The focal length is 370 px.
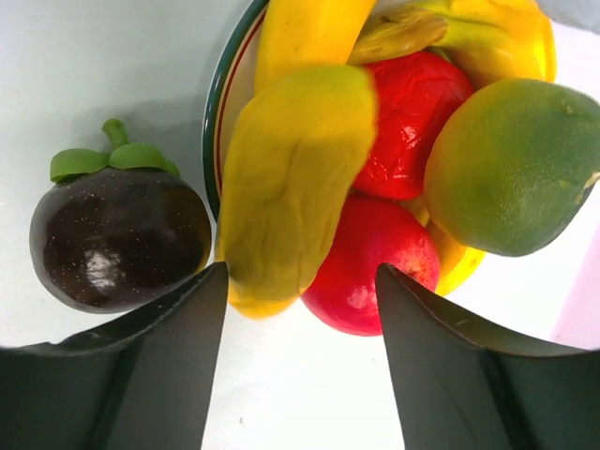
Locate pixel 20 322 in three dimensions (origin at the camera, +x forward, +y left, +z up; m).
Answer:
(0.174, 0.137, -0.046)

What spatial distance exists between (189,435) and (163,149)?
4.87 inches

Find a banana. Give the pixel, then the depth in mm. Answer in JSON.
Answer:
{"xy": [309, 32], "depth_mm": 130}

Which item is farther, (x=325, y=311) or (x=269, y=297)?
(x=325, y=311)

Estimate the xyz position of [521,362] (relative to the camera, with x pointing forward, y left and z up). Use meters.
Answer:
(0.050, -0.030, -0.019)

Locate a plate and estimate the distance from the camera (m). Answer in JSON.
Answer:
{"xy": [217, 107], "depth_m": 0.159}

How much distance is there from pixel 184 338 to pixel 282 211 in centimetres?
5.4

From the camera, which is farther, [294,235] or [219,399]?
[219,399]

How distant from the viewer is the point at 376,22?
0.149 meters

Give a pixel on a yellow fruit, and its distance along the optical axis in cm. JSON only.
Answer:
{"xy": [292, 169], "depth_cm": 12.5}

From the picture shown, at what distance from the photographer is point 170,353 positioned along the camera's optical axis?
0.086 metres

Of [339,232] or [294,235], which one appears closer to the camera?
[294,235]

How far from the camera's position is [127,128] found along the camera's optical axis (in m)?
0.162

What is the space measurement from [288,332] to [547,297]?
1.564 feet

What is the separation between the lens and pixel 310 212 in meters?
0.130

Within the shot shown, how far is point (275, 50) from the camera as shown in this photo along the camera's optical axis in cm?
13.6

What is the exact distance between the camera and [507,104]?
0.137 m

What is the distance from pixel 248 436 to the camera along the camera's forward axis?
0.307 m

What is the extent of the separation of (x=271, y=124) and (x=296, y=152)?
1.3 centimetres

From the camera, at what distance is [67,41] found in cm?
13.9
